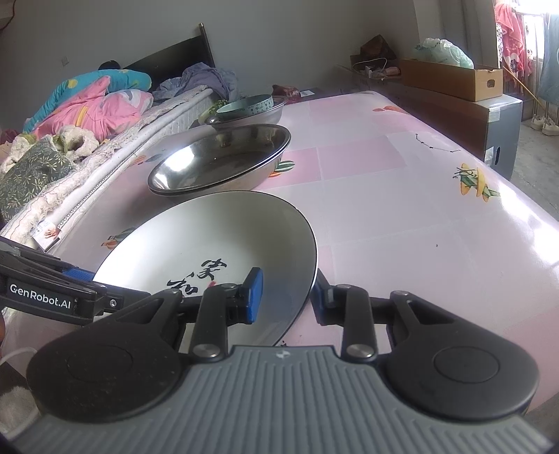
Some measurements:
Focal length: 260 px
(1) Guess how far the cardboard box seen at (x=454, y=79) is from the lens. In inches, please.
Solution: 28 in
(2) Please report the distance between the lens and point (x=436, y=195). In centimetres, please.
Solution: 22 cm
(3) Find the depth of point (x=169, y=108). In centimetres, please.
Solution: 100 cm
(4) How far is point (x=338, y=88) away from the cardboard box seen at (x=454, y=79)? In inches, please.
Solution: 49 in
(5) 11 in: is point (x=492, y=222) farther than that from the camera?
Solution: no
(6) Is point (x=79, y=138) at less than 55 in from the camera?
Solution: yes
